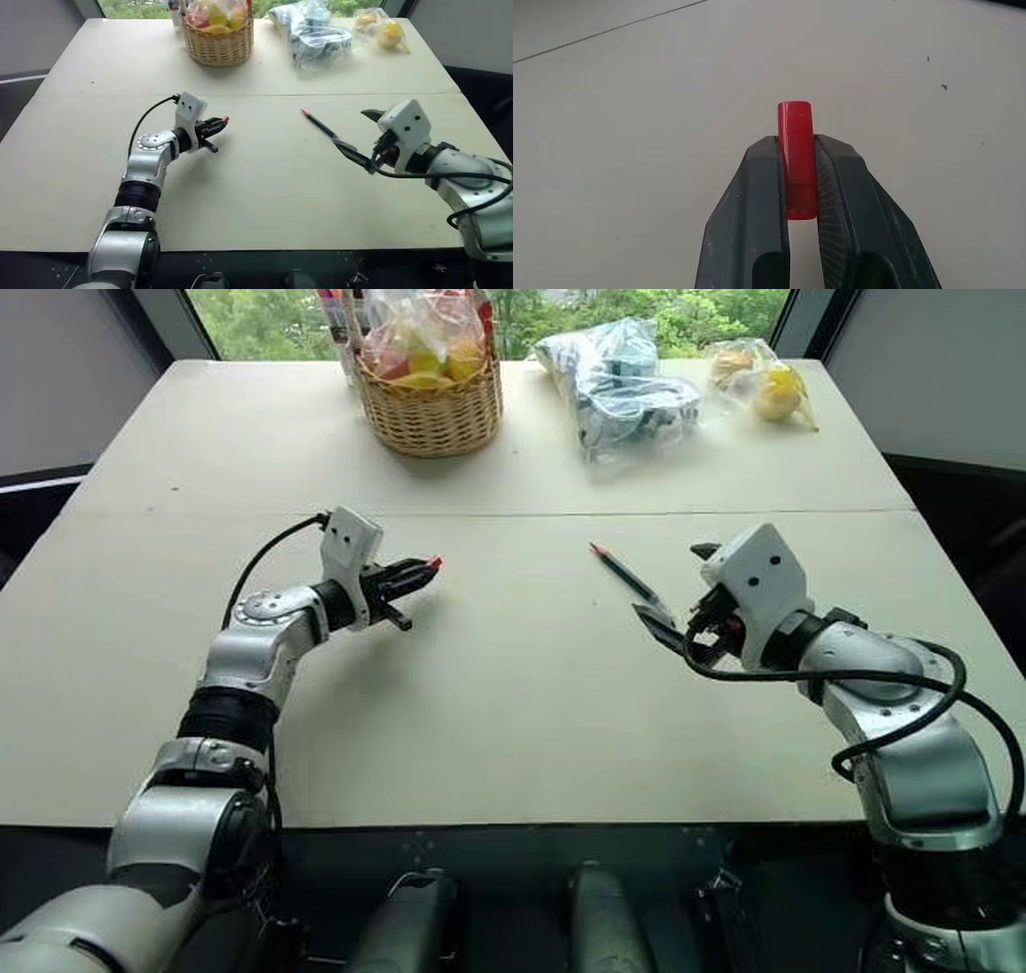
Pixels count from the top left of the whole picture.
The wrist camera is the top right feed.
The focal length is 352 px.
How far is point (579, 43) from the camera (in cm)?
16.3
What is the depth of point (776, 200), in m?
0.067
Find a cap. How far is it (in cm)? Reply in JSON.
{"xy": [796, 159], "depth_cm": 9.3}
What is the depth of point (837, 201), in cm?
7.0
